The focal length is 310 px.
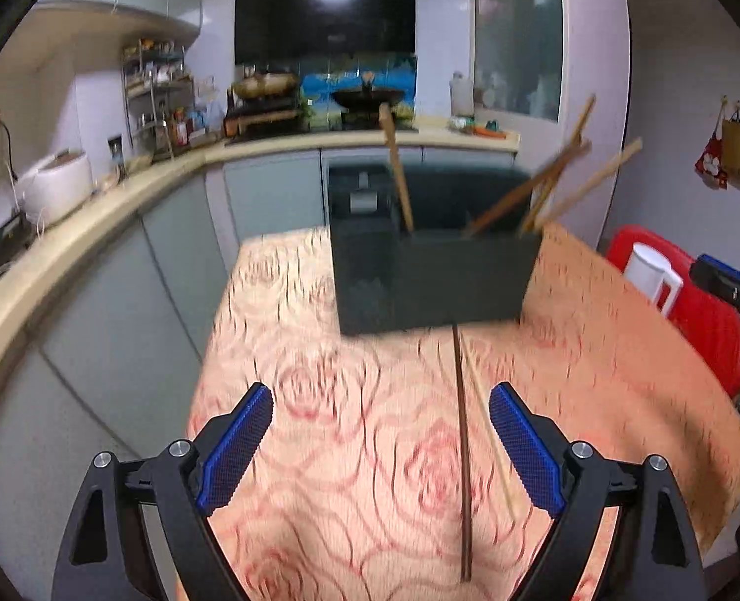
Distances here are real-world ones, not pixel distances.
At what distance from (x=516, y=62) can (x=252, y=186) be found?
1159 mm

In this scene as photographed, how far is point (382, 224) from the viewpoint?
0.242 meters

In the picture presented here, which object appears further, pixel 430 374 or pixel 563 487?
pixel 430 374

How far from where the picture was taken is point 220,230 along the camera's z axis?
109.5 centimetres

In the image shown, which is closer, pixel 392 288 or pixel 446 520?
pixel 446 520

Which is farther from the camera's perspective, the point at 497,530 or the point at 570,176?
the point at 570,176

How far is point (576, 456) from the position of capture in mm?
60

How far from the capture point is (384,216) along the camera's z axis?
0.240 meters

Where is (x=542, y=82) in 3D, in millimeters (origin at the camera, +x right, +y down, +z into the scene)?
(593, -766, 731)

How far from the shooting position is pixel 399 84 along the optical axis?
126.5cm

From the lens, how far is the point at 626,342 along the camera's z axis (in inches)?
11.42

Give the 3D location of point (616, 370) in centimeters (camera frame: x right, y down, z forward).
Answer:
(28.0, 7.8, 25.8)

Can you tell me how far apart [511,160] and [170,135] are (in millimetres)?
1390

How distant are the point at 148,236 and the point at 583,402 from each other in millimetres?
911

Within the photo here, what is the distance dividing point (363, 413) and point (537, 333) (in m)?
0.218

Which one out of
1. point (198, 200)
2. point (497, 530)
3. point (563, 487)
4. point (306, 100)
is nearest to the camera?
point (563, 487)

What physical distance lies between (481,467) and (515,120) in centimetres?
125.0

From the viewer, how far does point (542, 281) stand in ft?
1.303

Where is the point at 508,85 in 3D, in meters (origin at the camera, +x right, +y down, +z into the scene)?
(0.572, -0.909, 0.946)

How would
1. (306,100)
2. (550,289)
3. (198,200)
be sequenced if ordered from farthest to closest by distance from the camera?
(306,100), (198,200), (550,289)

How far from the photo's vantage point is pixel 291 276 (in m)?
0.412

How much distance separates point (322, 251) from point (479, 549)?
0.431m

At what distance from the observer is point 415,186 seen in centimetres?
26.3
